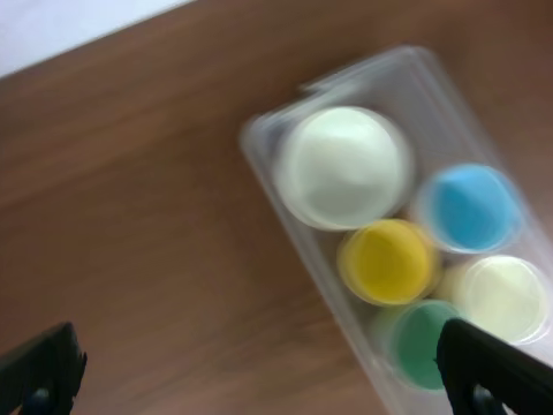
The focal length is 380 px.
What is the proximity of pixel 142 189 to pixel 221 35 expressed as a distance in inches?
8.32

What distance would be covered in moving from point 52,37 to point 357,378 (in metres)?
0.520

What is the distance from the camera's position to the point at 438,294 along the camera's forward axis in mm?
349

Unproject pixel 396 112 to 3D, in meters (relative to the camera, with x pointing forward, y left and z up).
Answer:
(0.445, -0.141, 0.112)

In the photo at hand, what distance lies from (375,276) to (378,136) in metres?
0.136

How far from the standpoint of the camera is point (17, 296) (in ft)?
1.361

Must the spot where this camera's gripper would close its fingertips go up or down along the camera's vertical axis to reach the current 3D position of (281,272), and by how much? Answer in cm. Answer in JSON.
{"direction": "down", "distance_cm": 3.9}

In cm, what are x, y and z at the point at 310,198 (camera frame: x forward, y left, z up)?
(36.0, -3.2, 0.8)

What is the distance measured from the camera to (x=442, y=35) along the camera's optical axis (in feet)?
1.501

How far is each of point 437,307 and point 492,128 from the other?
24.0cm

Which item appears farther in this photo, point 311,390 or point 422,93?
point 422,93

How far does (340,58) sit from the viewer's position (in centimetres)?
45.2

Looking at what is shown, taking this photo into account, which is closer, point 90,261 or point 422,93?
point 90,261

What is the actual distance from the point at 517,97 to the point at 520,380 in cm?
48.0

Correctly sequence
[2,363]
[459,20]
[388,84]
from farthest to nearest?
[459,20]
[388,84]
[2,363]

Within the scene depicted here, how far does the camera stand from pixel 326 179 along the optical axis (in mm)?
370

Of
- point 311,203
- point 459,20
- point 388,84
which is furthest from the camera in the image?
point 459,20

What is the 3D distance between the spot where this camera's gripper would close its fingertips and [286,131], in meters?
0.290

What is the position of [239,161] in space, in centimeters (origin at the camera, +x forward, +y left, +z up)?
(43.7, 4.4, 5.3)

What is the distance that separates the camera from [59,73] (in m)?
0.447

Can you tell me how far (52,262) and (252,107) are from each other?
29.4 cm

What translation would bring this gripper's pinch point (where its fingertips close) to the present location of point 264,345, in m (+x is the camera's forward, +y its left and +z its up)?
(0.317, 0.010, -0.118)

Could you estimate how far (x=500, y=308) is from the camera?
0.337 m

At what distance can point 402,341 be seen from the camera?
0.332 metres

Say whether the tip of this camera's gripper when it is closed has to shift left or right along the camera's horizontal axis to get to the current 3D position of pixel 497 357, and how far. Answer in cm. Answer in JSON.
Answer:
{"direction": "right", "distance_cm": 4.7}

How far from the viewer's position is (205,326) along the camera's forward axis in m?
0.414

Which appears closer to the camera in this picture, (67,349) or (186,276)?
(67,349)
